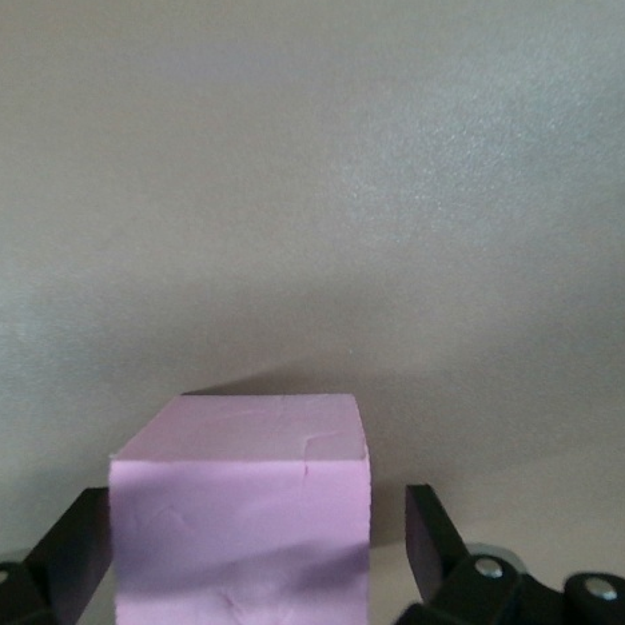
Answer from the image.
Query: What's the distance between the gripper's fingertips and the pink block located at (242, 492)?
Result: About 2.0 in.
